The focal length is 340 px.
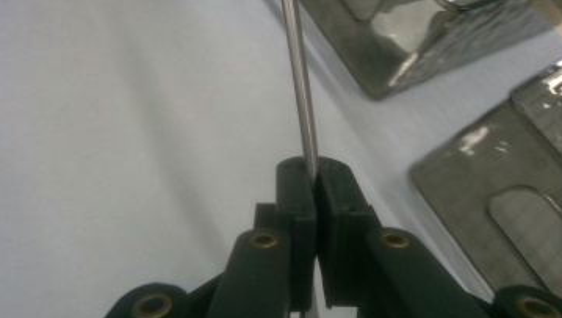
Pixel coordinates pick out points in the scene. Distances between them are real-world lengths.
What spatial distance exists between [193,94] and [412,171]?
13.6 cm

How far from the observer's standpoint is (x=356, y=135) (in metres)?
0.205

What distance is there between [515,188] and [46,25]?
246 millimetres

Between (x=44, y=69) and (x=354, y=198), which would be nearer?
(x=354, y=198)

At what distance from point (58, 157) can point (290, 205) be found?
0.421 ft

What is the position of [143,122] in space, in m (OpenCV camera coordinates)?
(-0.069, -0.018, 0.171)

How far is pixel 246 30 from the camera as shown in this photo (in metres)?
0.216

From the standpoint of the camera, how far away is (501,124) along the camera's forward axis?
0.478 ft

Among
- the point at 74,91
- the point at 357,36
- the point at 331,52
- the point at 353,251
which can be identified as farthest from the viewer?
the point at 331,52

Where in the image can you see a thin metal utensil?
(298, 74)

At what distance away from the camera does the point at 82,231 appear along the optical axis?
0.471 feet

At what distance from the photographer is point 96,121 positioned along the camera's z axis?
0.165m

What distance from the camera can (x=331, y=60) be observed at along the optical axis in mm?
226

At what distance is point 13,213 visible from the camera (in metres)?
0.139

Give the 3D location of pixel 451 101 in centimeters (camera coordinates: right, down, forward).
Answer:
(12.1, -4.1, 24.1)

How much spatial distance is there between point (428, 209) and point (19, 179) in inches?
8.11

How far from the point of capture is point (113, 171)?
0.157 metres

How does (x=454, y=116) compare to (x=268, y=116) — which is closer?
(x=268, y=116)
